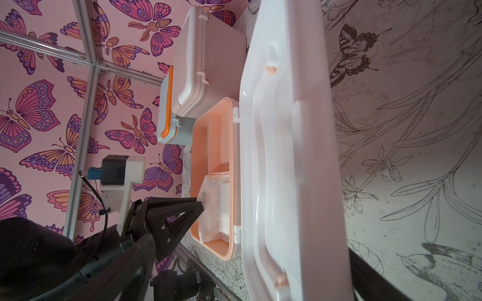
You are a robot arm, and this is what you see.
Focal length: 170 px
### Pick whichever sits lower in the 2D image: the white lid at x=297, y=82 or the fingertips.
The fingertips.

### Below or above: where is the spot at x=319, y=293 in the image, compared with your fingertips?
Below.

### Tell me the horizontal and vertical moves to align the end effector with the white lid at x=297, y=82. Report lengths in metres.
0.024 metres to the right, then 0.079 metres up.

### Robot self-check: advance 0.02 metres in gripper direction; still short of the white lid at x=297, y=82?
No.

